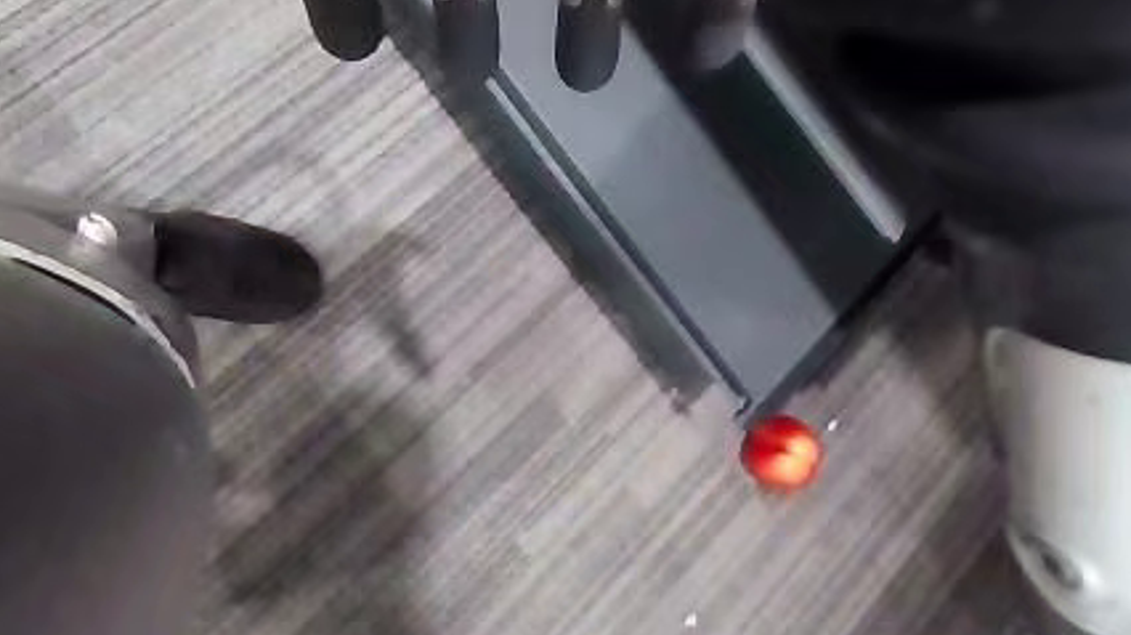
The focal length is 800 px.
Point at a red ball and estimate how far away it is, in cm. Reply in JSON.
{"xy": [781, 453], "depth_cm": 62.3}
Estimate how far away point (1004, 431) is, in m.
0.097
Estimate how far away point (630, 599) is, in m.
0.628
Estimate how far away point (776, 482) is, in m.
0.627
